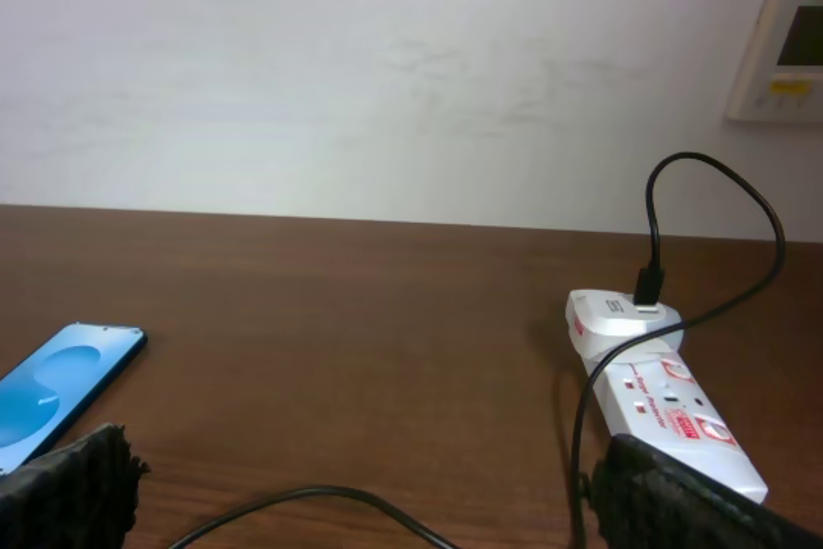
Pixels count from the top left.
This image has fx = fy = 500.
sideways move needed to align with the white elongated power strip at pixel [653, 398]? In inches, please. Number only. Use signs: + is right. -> 7.1
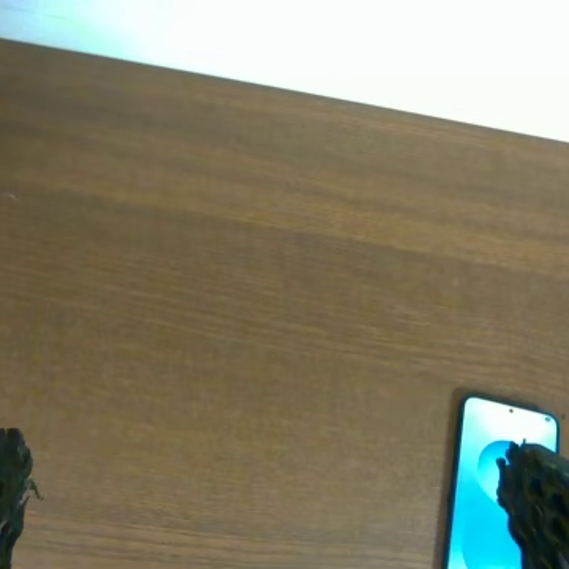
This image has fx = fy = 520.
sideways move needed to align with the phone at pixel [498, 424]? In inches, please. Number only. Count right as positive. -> 6.6
